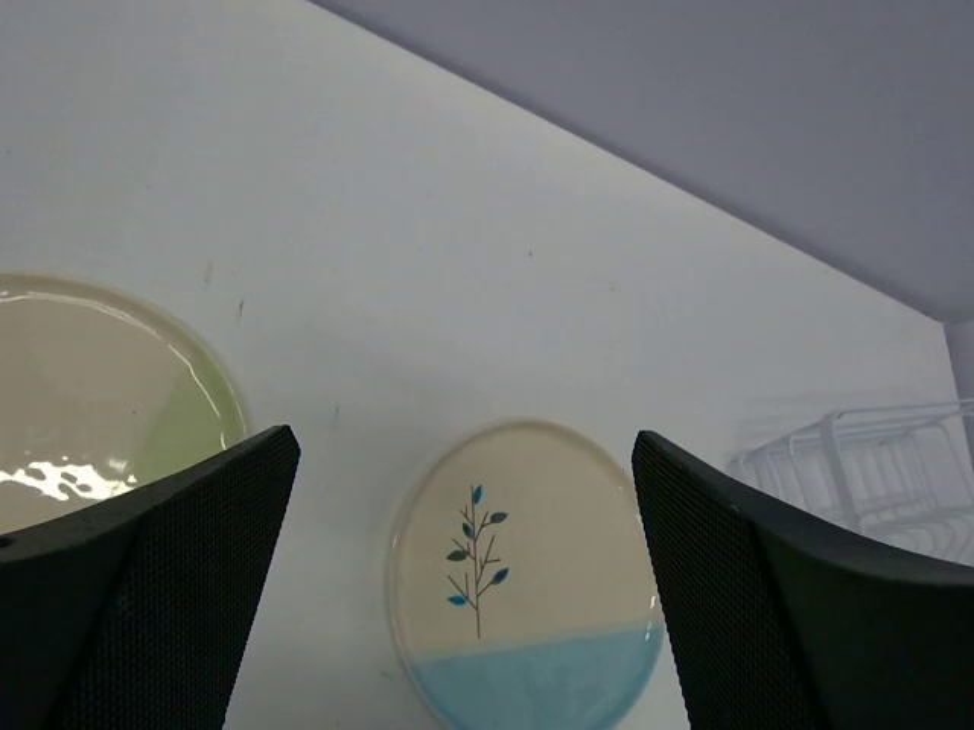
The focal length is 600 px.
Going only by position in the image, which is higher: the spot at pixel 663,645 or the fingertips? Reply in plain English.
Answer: In the image, the fingertips appear higher than the spot at pixel 663,645.
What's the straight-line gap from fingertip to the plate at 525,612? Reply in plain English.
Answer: Straight-line range from the fingertips to the plate at 525,612: 27.5 centimetres.
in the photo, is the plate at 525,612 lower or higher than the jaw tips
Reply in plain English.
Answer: The plate at 525,612 is lower in the photo.
